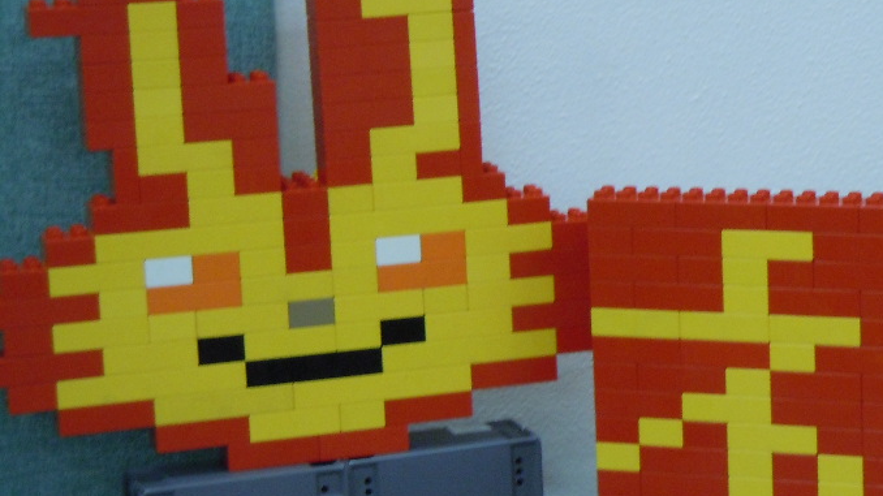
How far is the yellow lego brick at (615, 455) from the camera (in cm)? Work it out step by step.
Opposite edges: (596, 456), (640, 458)
Actual size ~ 3.1 cm
Apparent size = sqrt((640 - 596)**2 + (458 - 456)**2) = 44 px
Focal length ~ 2970 px
Depth = focal length * actual size / apparent size = 2970 * 3.1 / 44 = 209.2 cm
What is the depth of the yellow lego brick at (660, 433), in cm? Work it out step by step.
Opposite edges: (638, 432), (683, 433)
Actual size ~ 3.1 cm
Apparent size = sqrt((683 - 638)**2 + (433 - 432)**2) = 45 px
Depth = focal length * actual size / apparent size = 2970 * 3.1 / 45 = 204.6 cm
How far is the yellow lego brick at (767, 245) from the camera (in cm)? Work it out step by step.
Opposite edges: (721, 244), (812, 247)
Actual size ~ 6.2 cm
Apparent size = sqrt((812 - 721)**2 + (247 - 244)**2) = 91 px
Depth = focal length * actual size / apparent size = 2970 * 6.2 / 91 = 202.4 cm
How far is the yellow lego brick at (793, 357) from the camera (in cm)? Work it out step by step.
Opposite edges: (769, 356), (815, 358)
Actual size ~ 3.1 cm
Apparent size = sqrt((815 - 769)**2 + (358 - 356)**2) = 46 px
Depth = focal length * actual size / apparent size = 2970 * 3.1 / 46 = 200.2 cm
